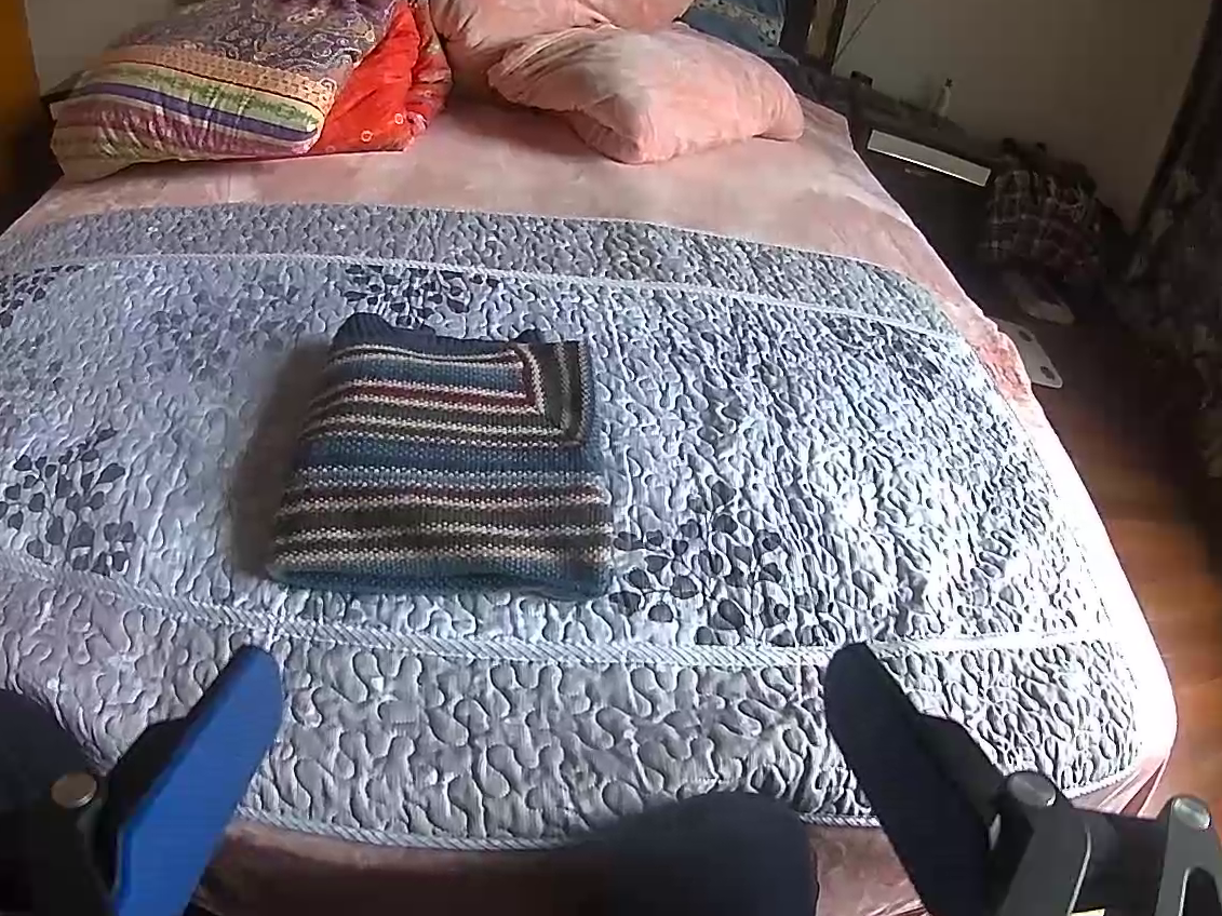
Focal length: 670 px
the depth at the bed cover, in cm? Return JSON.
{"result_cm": 112.2}
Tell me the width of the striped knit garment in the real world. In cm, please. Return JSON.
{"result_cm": 24.6}
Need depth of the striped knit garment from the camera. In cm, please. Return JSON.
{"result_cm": 51.9}
